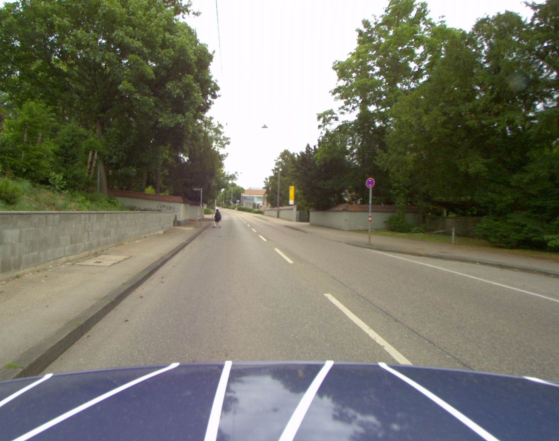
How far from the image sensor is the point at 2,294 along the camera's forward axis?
430cm

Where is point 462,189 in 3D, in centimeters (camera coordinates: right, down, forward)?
(859, -150, 1626)

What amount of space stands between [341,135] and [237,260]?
1585cm

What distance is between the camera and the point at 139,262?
7801 millimetres

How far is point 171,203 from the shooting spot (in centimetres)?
2197

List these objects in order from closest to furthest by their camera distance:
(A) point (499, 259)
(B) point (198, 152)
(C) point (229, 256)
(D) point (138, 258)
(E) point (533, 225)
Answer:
1. (D) point (138, 258)
2. (C) point (229, 256)
3. (A) point (499, 259)
4. (E) point (533, 225)
5. (B) point (198, 152)

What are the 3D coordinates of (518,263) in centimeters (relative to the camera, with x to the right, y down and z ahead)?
(749, 136, 1122)

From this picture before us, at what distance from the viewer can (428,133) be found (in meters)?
13.2

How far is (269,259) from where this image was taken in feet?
31.2

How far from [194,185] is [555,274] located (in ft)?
68.3

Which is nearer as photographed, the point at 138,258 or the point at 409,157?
the point at 138,258

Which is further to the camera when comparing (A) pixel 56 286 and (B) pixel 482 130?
(B) pixel 482 130

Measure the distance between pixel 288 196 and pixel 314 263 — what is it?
3909 centimetres

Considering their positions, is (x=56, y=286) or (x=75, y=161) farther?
(x=75, y=161)

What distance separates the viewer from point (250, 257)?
9.99 metres

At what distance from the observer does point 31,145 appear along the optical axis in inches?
333

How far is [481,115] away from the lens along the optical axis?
513 inches

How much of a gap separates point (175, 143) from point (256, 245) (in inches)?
322

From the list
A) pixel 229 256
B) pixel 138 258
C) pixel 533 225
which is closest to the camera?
pixel 138 258

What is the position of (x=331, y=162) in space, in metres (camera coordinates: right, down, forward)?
(3.77, -4.61, 24.72)

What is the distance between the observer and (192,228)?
21.2 m

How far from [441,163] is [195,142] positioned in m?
12.1

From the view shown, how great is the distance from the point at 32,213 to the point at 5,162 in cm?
326
